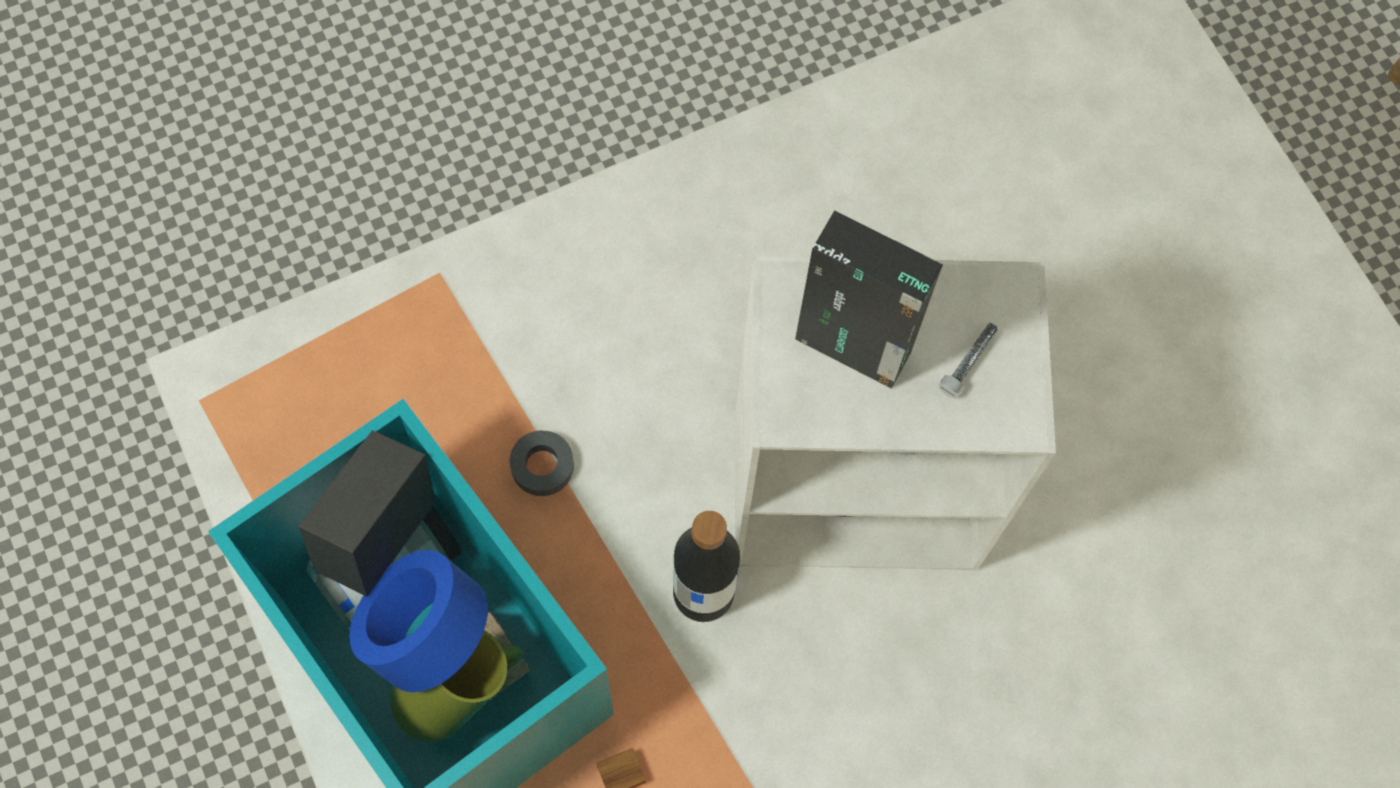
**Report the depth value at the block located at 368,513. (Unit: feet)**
About 4.8 feet.

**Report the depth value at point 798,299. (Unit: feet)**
About 4.7 feet.

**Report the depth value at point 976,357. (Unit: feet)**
About 4.6 feet.

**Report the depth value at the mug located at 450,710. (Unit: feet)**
About 4.9 feet.

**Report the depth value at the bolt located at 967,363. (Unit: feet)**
About 4.6 feet.

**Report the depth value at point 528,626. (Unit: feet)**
About 5.5 feet.

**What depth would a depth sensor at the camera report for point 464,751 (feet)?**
About 5.4 feet.

